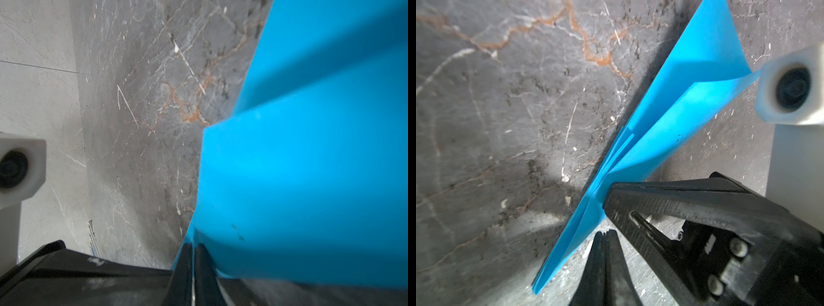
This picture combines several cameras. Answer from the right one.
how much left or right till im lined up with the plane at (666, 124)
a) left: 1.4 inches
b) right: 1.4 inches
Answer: b)
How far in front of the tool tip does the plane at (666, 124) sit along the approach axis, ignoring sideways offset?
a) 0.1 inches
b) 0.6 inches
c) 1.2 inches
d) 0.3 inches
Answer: c)
